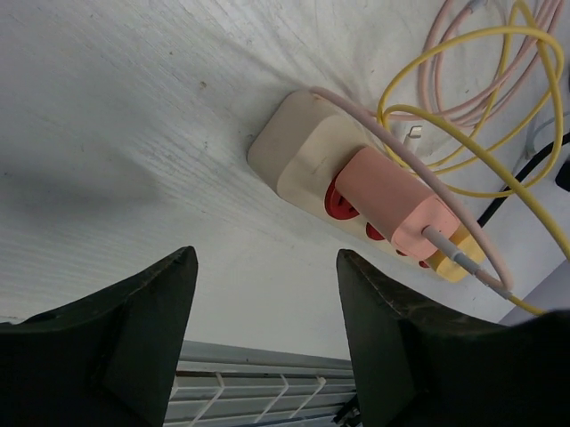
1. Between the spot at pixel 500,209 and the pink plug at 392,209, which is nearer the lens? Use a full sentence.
Between the pink plug at 392,209 and the spot at pixel 500,209, the one closer to the camera is the pink plug at 392,209.
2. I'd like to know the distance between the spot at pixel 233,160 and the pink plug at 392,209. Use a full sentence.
The vector from the spot at pixel 233,160 to the pink plug at 392,209 has a length of 7.7 cm.
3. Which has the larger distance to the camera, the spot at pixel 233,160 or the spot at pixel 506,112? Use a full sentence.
In terms of distance to the camera, between the spot at pixel 233,160 and the spot at pixel 506,112 the larger belongs to the spot at pixel 506,112.
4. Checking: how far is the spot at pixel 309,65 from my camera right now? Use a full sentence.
Judging by eye, the spot at pixel 309,65 is 15.9 cm from the camera.
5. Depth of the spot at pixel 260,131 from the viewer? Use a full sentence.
The spot at pixel 260,131 appears at a camera distance of 16.7 cm.
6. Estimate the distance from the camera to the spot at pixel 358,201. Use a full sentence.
The distance from the camera to the spot at pixel 358,201 is 15.4 cm.
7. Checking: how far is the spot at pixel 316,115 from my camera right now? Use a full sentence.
In this image, the depth of the spot at pixel 316,115 is roughly 14.7 cm.
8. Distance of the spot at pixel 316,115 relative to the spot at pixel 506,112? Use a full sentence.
The Euclidean distance from the spot at pixel 506,112 to the spot at pixel 316,115 measures 20.3 cm.
